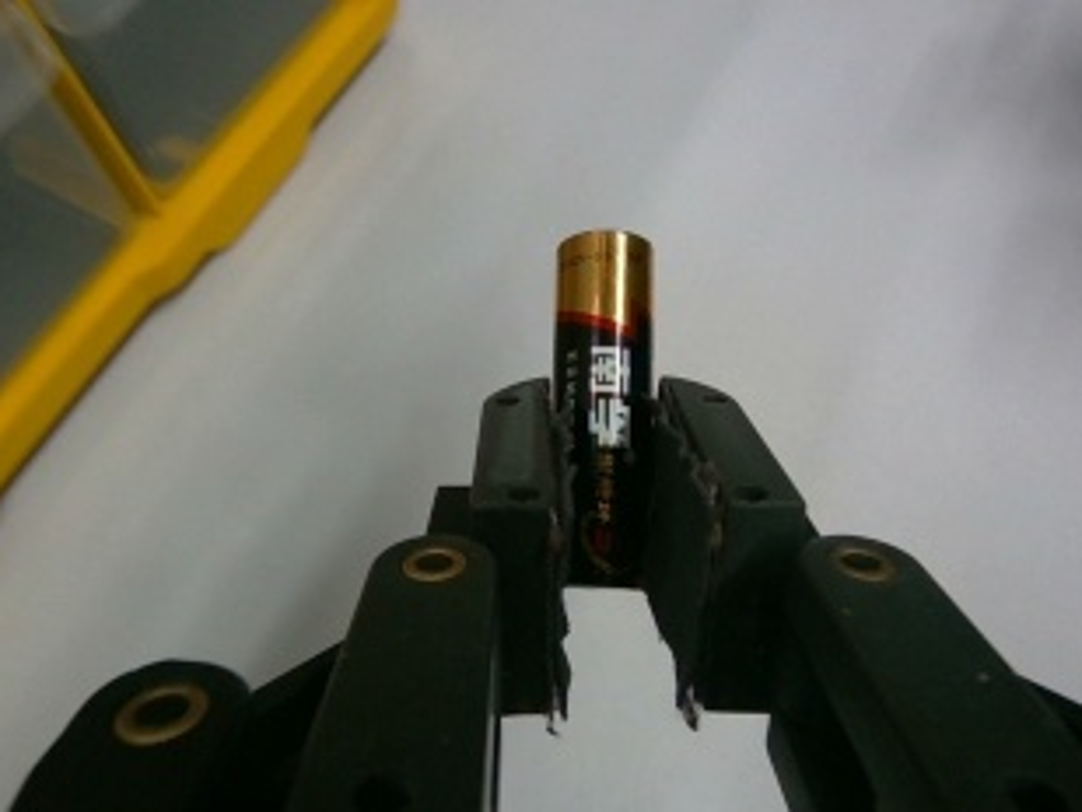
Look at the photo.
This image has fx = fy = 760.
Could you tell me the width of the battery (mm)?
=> 11
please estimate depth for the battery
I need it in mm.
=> 92
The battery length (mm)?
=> 43
